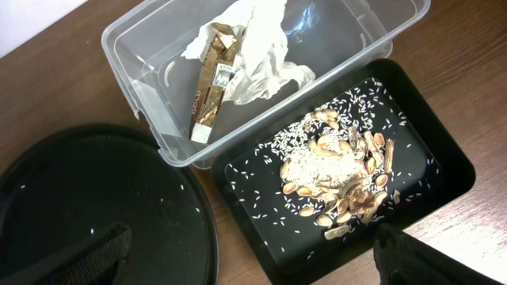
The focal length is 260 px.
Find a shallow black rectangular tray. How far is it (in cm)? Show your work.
Position in the image: (310, 256)
Edges: (241, 230), (435, 116)
Size in the image = √((435 − 241)² + (230 − 116)²) = 225 px
Actual size ≈ 27.2 cm
Depth = focal length × actual size / size in the image = 260 × 27.2 / 225 = 31.4 cm
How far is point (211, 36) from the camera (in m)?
0.360
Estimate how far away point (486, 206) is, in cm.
32.0
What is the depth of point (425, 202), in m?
0.322
